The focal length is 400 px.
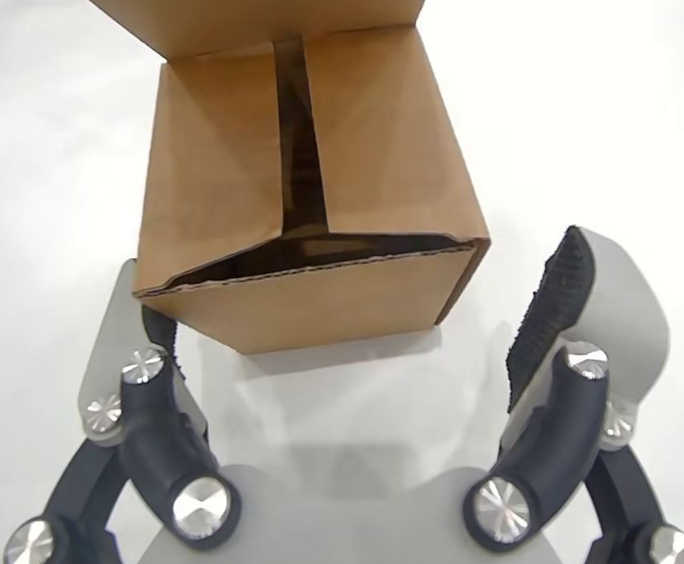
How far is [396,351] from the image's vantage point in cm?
16.6

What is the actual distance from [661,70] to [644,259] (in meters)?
0.130

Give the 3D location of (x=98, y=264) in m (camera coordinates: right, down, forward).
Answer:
(-0.117, -0.009, 0.196)

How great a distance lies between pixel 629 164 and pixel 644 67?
0.250 ft

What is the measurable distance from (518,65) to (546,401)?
0.212m

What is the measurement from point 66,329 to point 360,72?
0.172m

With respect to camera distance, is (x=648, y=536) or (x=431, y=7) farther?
(x=431, y=7)

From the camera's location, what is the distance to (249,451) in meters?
0.160

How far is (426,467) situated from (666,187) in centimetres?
17.3

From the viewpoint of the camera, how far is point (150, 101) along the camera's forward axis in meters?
0.229

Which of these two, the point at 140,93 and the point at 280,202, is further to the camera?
the point at 140,93

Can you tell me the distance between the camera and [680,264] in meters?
0.163

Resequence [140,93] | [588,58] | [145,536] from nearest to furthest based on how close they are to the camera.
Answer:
[145,536]
[588,58]
[140,93]

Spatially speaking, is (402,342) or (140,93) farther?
(140,93)

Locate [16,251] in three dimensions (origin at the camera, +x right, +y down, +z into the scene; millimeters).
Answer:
(-165, -15, 204)

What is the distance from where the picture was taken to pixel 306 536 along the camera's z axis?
0.061 m

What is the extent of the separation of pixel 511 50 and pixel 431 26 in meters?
0.052

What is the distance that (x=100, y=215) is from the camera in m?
0.206

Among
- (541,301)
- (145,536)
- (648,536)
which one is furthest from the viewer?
(145,536)

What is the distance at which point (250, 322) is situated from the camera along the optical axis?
0.412 ft

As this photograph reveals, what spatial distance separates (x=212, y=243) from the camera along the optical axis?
0.095m

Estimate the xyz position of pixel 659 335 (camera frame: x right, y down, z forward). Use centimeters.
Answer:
(6.4, 1.1, 7.6)

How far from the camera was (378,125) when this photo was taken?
99 mm
